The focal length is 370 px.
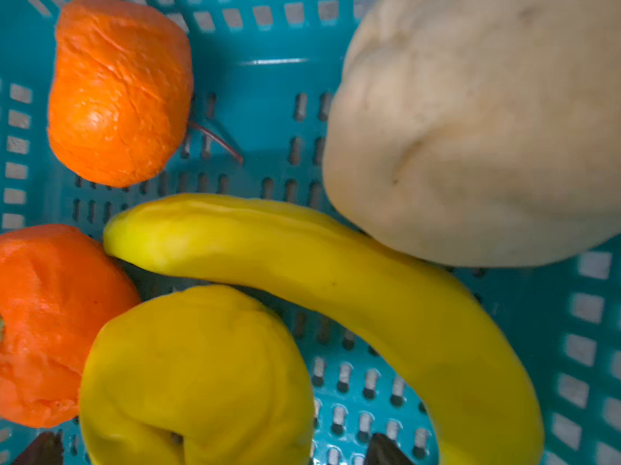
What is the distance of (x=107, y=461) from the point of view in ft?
0.296

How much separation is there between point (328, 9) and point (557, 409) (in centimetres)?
12.7

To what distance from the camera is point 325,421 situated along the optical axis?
144mm

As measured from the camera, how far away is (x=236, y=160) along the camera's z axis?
0.145 metres

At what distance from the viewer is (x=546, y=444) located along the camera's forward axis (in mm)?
124

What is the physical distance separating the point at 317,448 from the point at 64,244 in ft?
0.391

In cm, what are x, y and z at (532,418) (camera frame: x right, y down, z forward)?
(5.4, 4.5, 11.1)

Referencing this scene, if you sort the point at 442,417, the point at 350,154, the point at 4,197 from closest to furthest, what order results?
the point at 350,154 < the point at 442,417 < the point at 4,197

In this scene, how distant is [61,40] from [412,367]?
0.138m

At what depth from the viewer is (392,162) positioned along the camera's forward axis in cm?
8.5

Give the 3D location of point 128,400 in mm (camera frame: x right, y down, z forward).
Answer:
(-49, 42, 90)

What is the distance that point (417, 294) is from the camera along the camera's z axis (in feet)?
0.358

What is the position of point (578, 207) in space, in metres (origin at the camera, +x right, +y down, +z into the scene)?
(0.044, -0.004, 0.078)

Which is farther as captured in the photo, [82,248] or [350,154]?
[82,248]

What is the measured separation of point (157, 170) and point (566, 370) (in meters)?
0.135

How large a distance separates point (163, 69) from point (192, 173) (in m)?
0.045

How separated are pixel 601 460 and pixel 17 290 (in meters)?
0.166

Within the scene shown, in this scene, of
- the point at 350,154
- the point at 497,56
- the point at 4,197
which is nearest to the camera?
the point at 497,56

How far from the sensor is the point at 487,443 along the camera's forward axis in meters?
0.112

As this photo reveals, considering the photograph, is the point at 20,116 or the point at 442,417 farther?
the point at 20,116

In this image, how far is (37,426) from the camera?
0.112 m

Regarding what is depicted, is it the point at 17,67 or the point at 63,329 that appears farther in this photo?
the point at 17,67

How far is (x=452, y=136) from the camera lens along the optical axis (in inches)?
3.03
